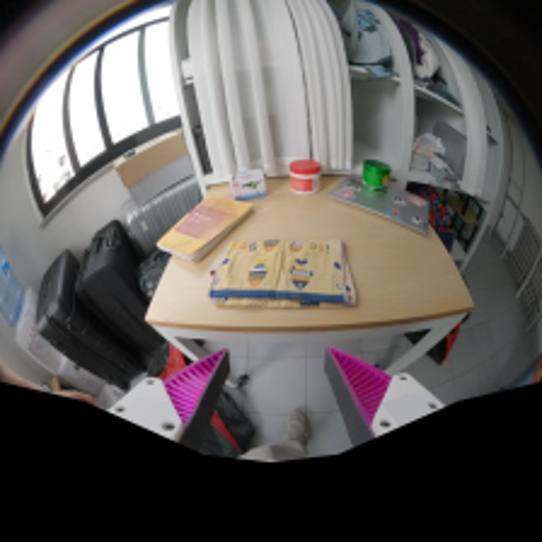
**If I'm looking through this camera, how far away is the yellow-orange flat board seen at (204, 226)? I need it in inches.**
That's 20.6 inches.

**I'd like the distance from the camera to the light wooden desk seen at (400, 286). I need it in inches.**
14.1 inches or so.

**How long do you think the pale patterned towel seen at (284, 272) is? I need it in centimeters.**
27.6 centimeters or so.

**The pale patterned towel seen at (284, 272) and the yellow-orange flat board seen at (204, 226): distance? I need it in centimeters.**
They're about 25.7 centimeters apart.

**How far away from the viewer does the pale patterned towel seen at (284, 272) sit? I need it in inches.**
16.1 inches, roughly.

